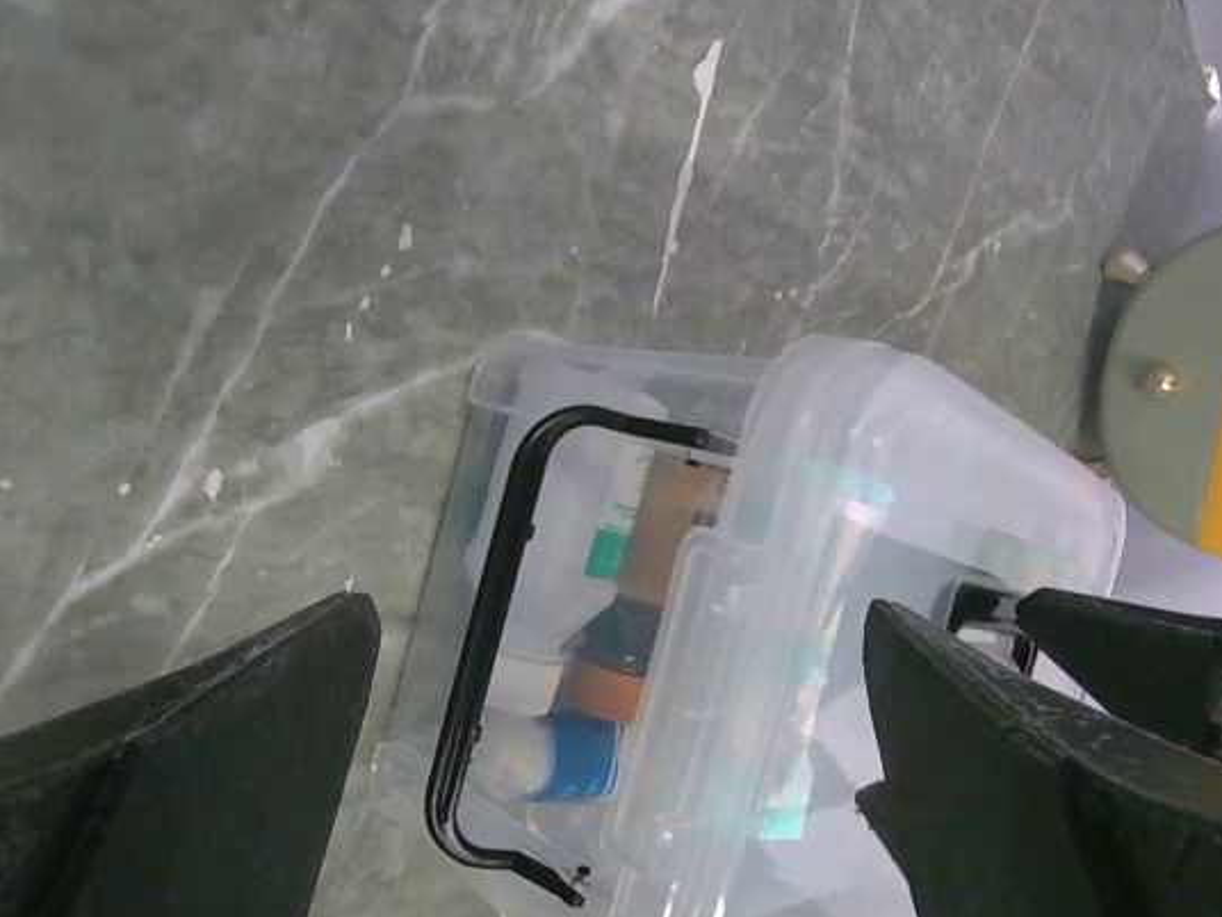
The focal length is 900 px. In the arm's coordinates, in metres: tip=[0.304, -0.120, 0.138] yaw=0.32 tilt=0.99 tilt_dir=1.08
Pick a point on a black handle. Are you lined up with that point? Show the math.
Black handle: at (530, 461)
Where the gripper would land if lowered vertically: (299, 496)
Error right in the picture ≈ 0.020 m
Error up in the picture ≈ 0.016 m
Picture right, in the arm's axes = (cos(yaw), sin(yaw)) = (cos(0.32), sin(0.32)) = (0.949, 0.315)
Picture up, in the arm's axes = (-sin(yaw), cos(yaw)) = (-0.315, 0.949)
Move = error right × picture right + error up × picture up = 0.020 × (0.949, 0.315) + 0.016 × (-0.315, 0.949) = (0.014, 0.021) m
Goal = tip + move = (0.304, -0.120) + (0.014, 0.021) = (0.318, -0.099) m
Distance to move = √(0.014² + 0.021²) = 0.025 m
Lined up (within 0.02 m)? 0.025 ≥ 0.02, so no
